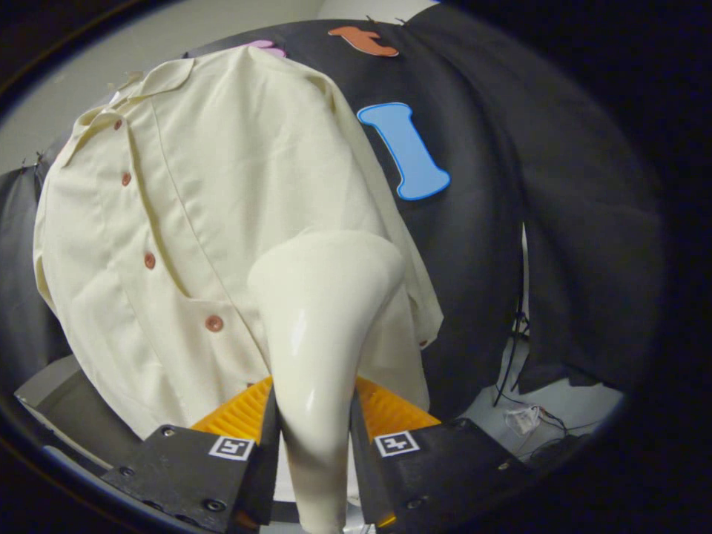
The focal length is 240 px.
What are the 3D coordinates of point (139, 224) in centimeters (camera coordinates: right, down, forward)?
(-17.6, -4.5, 14.0)

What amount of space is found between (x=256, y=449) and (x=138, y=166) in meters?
0.26

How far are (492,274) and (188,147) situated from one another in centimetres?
71.8

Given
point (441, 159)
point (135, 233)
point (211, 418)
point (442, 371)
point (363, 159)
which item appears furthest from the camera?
point (442, 371)

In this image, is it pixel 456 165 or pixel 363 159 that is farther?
pixel 456 165

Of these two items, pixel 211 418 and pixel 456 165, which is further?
pixel 456 165

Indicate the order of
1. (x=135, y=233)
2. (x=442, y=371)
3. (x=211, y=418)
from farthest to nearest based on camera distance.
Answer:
(x=442, y=371) > (x=135, y=233) > (x=211, y=418)

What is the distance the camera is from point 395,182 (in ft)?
1.68

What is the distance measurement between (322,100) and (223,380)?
0.970 ft

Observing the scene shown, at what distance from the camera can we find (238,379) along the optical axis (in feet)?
0.51

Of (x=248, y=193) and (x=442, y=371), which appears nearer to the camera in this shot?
(x=248, y=193)

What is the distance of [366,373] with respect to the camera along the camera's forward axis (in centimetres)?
18.3

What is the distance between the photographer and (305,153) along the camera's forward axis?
0.578 ft

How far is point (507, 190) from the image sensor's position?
1.831 feet

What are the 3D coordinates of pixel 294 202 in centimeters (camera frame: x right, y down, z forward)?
(-4.6, -5.8, 17.7)

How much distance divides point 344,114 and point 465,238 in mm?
475

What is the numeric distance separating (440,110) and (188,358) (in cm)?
76.3

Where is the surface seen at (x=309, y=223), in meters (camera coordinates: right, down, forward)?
(-0.034, -0.038, 0.177)

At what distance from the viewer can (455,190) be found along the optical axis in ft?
1.77

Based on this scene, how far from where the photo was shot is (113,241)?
13.5 centimetres

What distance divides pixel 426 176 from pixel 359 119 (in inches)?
8.51

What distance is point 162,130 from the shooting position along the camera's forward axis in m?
0.14

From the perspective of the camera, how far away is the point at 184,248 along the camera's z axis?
0.513 ft
